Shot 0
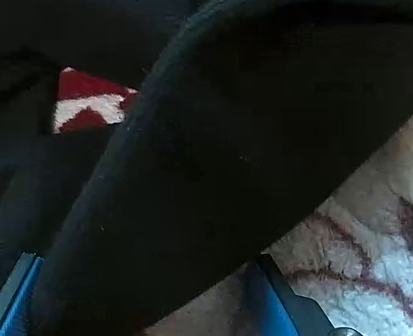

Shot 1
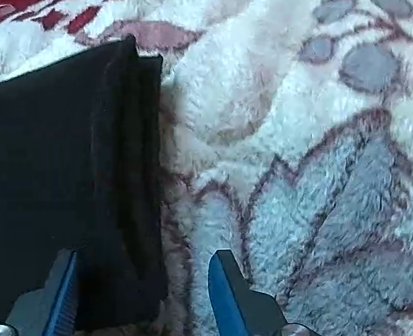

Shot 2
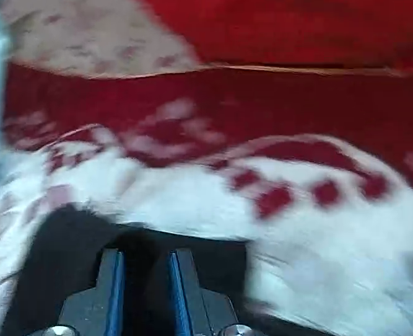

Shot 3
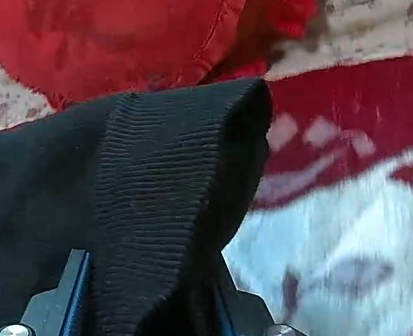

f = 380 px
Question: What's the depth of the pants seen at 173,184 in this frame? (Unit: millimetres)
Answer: 99 mm

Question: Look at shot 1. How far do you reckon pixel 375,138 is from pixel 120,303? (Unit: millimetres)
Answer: 107 mm

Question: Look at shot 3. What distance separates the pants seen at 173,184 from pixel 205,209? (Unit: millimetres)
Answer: 11 mm

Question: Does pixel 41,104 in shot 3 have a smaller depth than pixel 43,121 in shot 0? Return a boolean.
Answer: false

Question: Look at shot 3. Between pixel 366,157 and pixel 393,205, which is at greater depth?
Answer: pixel 366,157

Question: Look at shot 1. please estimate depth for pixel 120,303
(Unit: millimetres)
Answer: 113 mm

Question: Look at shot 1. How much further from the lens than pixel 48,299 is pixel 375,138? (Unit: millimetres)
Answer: 51 mm

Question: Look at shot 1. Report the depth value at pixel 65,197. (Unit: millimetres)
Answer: 124 mm

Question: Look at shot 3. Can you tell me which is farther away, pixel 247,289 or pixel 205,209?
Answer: pixel 247,289

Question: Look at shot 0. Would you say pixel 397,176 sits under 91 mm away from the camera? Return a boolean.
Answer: false

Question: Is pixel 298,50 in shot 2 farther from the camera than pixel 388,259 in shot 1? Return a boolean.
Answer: true

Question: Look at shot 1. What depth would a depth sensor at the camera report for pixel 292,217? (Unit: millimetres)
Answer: 136 mm

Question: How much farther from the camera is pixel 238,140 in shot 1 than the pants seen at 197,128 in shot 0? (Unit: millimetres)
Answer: 71 mm

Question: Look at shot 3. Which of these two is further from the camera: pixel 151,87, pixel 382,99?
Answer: pixel 151,87

